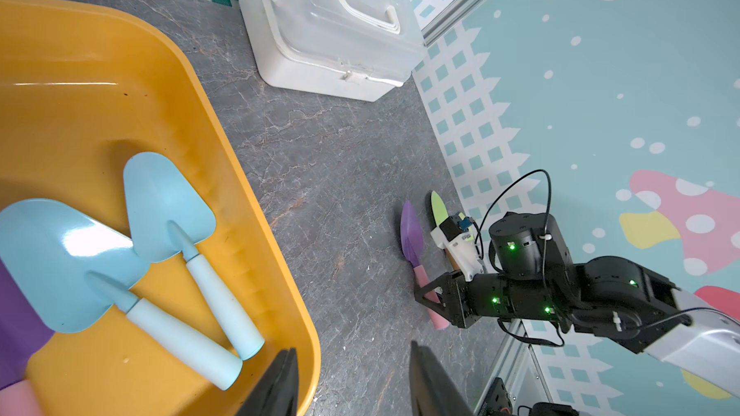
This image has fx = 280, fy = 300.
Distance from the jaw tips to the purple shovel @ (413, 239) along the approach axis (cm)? 36.9 cm
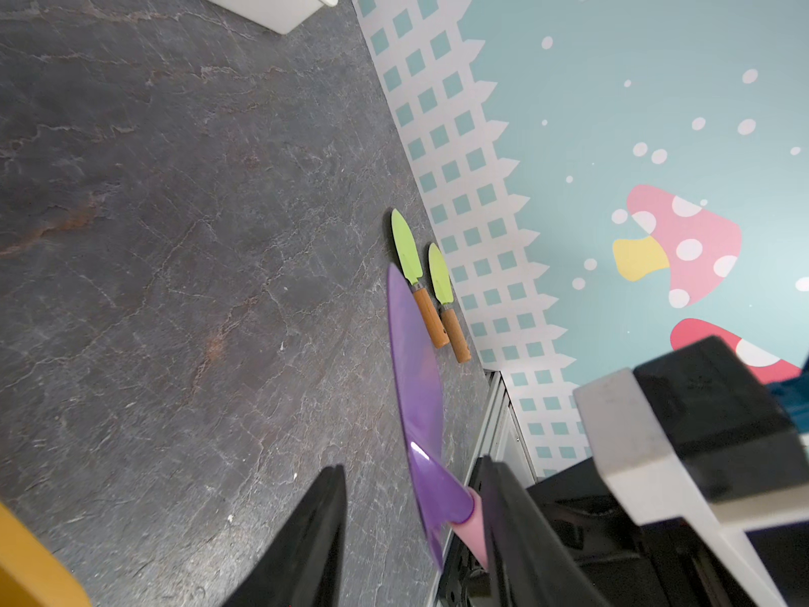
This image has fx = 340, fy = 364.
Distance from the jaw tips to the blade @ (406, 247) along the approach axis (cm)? 40.5 cm
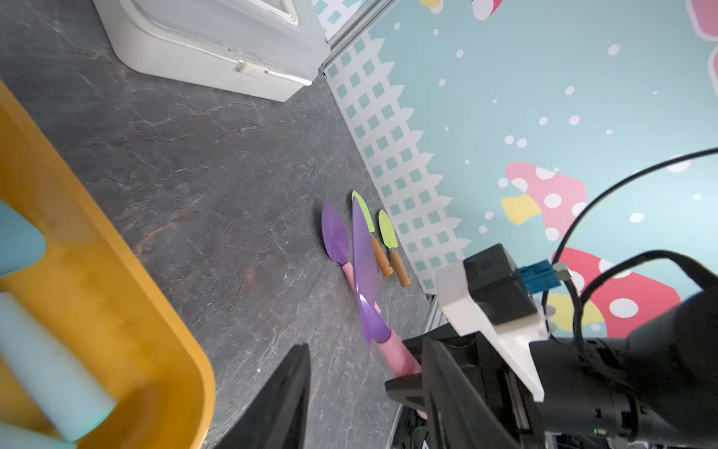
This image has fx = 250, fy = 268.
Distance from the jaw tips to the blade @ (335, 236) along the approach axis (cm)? 34.4 cm
